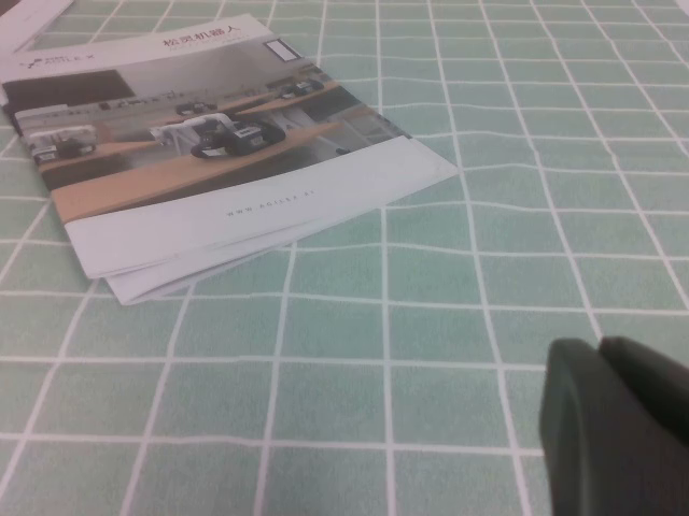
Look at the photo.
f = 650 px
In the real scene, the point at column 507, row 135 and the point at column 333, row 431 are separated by 0.253 metres, point to point.
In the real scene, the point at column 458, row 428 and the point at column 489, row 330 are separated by 0.058 metres, point to point.
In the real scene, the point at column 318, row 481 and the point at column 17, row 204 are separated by 0.246 metres, point to point.
